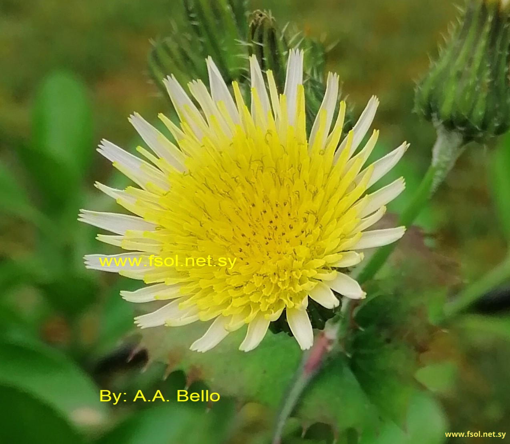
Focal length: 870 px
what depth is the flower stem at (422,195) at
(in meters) 0.070 meters
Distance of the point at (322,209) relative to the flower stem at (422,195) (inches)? 0.3 inches
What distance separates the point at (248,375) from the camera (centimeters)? 7.8 centimeters
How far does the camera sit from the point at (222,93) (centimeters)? 7.3 centimeters
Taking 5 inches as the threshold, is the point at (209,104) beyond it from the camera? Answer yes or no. No
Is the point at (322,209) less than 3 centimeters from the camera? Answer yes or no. No
